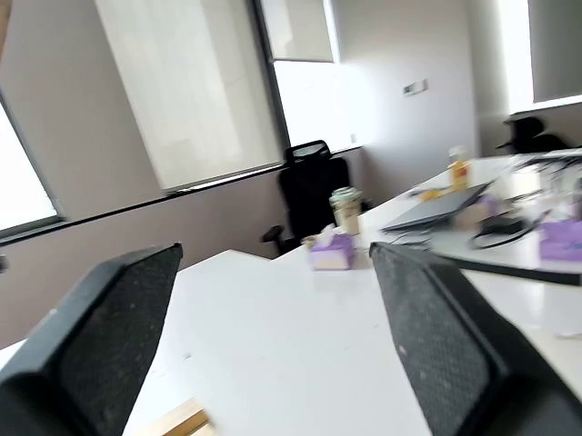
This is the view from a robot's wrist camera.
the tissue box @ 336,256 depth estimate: 69 centimeters
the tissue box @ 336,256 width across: 11 centimeters
